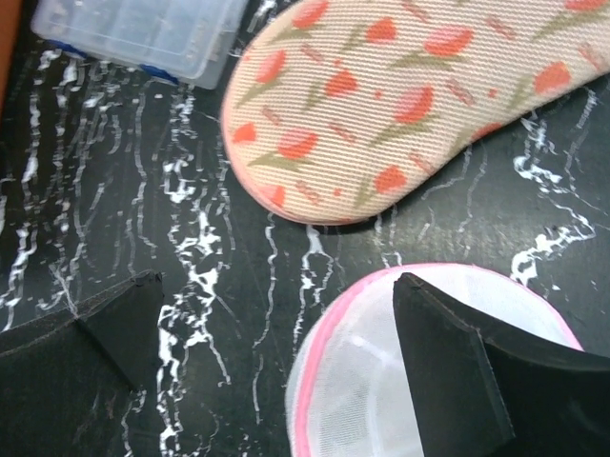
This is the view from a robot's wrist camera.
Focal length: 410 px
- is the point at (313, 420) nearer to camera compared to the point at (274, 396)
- Yes
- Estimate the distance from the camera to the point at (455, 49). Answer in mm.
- 266 millimeters, roughly.
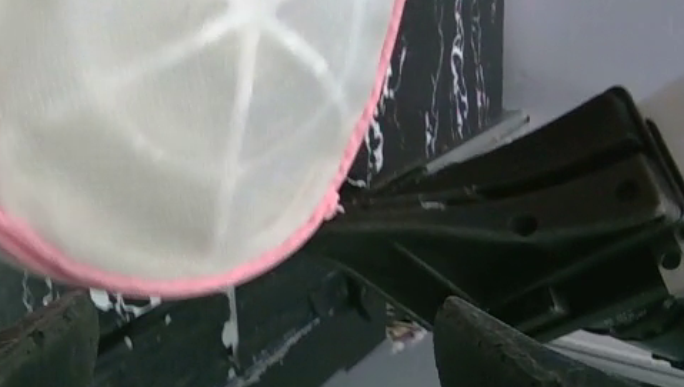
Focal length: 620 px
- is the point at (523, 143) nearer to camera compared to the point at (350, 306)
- Yes
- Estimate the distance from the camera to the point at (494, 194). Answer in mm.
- 228 millimeters, roughly.
